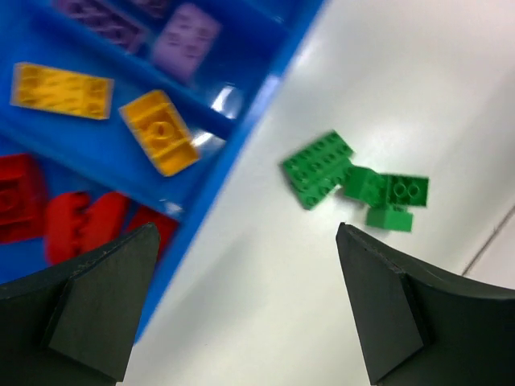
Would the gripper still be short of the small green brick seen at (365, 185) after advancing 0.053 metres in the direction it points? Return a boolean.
True
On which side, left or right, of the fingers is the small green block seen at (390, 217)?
Right
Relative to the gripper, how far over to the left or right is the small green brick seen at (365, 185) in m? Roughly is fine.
Right by 0.11 metres
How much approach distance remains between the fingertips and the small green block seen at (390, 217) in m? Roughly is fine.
Roughly 0.09 metres
